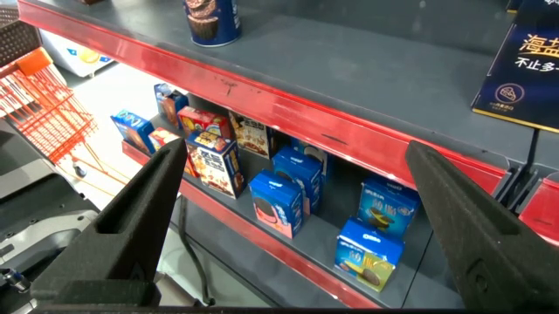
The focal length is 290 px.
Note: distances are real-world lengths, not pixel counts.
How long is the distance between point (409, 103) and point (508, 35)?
0.082 m

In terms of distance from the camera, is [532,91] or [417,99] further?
[417,99]

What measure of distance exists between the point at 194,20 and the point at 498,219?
0.359 m

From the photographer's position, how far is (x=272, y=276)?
92.9cm

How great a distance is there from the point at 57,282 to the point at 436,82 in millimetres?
306

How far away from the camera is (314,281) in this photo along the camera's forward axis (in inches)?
23.10

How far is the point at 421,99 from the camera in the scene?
25.7 cm

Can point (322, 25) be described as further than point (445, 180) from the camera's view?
Yes

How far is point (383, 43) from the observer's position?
33.1 centimetres

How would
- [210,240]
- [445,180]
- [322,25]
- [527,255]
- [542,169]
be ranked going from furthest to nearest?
[210,240], [322,25], [542,169], [445,180], [527,255]

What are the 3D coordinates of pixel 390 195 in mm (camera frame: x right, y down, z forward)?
(197, 68, 502)

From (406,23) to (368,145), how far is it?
205 mm

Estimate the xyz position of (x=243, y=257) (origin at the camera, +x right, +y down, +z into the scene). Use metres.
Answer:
(-0.123, 0.347, 0.979)

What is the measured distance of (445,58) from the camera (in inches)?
11.79

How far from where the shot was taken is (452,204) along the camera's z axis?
91 mm

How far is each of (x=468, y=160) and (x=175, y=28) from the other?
1.320ft

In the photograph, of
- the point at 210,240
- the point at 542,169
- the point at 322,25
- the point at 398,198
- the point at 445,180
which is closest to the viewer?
the point at 445,180

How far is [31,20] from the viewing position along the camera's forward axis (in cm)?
58.3

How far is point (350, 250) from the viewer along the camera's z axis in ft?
1.589

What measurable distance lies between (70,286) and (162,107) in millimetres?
880

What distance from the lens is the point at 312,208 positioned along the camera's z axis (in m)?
0.623

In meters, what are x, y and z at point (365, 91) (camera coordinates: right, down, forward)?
(0.083, -0.063, 0.274)

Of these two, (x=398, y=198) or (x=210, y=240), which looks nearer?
(x=398, y=198)
